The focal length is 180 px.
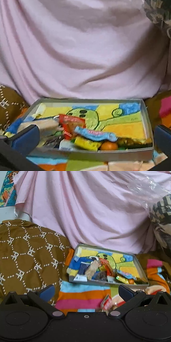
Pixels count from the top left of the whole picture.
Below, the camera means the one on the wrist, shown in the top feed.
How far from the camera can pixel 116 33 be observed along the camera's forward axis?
2.017ft

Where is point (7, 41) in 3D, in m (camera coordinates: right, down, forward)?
(-0.284, -0.157, 0.591)

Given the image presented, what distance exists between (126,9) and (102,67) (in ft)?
0.76

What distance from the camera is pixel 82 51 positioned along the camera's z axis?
1.989 ft

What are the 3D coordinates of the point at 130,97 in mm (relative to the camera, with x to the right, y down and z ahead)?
(148, 38, 579)

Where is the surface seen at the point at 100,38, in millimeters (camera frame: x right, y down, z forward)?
(53, -166, 615)

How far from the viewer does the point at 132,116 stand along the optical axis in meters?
0.52

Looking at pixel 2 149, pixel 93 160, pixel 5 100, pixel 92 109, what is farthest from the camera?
pixel 92 109

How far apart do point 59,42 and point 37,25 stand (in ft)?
0.34

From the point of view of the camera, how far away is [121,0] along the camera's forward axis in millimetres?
595

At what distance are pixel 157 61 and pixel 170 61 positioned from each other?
49mm

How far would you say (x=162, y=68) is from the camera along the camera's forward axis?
0.60m

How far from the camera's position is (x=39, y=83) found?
0.61 metres

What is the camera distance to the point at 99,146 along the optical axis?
14.00 inches

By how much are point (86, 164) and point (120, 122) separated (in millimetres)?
182

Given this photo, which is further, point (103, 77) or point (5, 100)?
point (103, 77)

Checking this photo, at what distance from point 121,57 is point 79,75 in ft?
0.50

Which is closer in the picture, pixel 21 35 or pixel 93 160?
pixel 93 160

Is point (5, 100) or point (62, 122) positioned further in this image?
point (5, 100)

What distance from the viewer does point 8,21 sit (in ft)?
2.00

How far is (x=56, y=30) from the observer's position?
0.61 metres

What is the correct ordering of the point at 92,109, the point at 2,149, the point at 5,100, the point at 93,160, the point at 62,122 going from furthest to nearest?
the point at 92,109
the point at 5,100
the point at 62,122
the point at 93,160
the point at 2,149

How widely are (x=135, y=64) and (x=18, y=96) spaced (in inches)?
16.28
